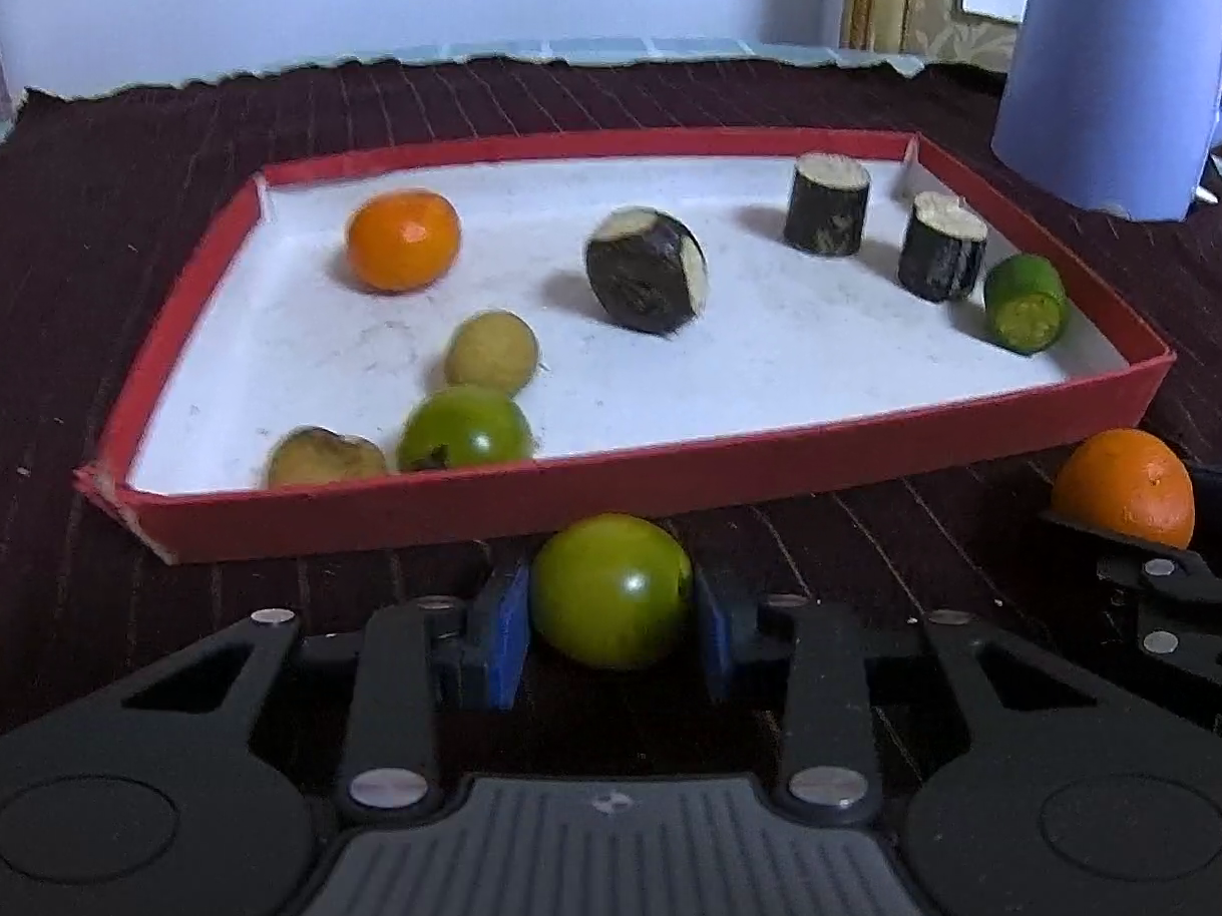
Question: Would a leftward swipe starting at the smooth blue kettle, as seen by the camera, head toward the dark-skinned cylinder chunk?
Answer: Yes.

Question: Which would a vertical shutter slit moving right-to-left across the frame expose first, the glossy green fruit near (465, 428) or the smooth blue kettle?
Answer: The smooth blue kettle.

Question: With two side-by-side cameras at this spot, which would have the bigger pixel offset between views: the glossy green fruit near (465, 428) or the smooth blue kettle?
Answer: The glossy green fruit.

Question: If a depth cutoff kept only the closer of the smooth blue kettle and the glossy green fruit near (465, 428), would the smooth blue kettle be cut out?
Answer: Yes.

